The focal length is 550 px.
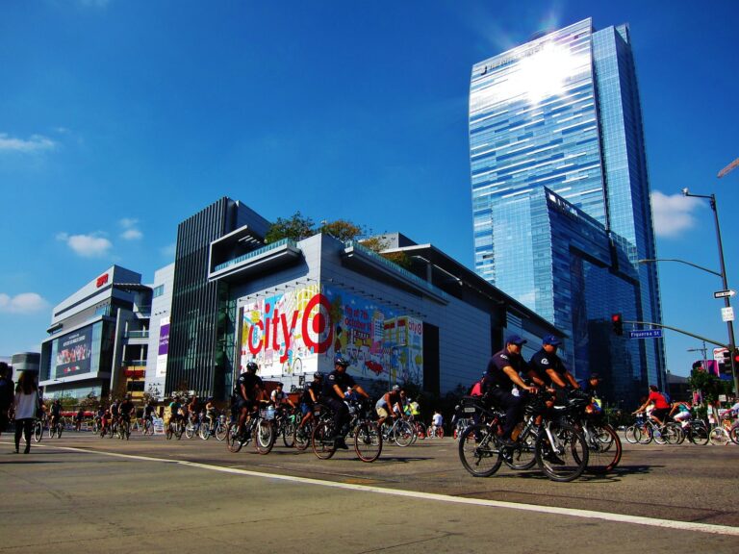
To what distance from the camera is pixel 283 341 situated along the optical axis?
5559cm

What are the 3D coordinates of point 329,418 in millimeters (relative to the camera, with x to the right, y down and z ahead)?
(-781, 2774, 10773)

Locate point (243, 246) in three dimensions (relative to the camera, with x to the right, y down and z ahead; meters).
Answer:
(-15.61, -3.77, 68.50)

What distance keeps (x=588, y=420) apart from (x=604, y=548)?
13.9 feet

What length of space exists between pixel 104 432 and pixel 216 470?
22.8 m

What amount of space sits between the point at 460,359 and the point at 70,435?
52.9m

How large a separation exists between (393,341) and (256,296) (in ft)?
53.0

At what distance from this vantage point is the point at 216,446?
628 inches

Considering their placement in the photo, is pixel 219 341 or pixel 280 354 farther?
pixel 219 341

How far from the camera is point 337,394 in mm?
10570

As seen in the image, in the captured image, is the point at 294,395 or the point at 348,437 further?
the point at 294,395

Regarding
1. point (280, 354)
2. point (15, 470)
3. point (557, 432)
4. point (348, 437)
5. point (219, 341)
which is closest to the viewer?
point (557, 432)

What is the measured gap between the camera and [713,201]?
80.1 ft

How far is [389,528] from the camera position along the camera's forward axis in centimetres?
415

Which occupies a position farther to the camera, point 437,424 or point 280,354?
point 280,354

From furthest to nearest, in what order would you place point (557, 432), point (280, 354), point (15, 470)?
point (280, 354), point (15, 470), point (557, 432)

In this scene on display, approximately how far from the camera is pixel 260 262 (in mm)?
59062

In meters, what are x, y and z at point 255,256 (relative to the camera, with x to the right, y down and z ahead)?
(-12.39, -2.25, 59.88)

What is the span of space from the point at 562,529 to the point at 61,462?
31.3ft

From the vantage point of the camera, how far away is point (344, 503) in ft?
17.5

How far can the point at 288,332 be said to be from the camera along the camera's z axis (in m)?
55.3

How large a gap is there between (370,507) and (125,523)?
2.09 metres

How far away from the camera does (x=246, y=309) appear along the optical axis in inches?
2440
